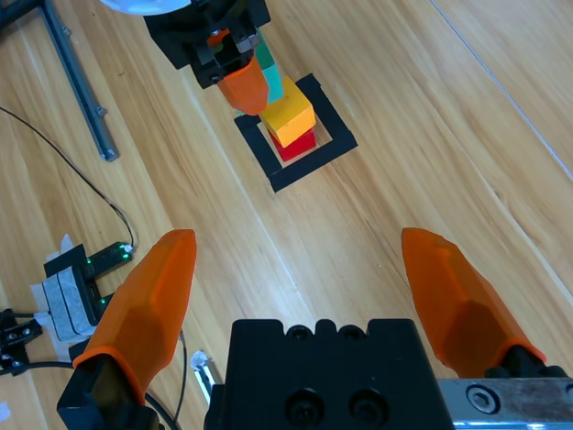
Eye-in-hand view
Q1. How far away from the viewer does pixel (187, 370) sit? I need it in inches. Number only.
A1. 14.5

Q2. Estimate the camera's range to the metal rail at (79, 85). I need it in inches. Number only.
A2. 17.4

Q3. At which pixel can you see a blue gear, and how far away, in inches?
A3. Not found

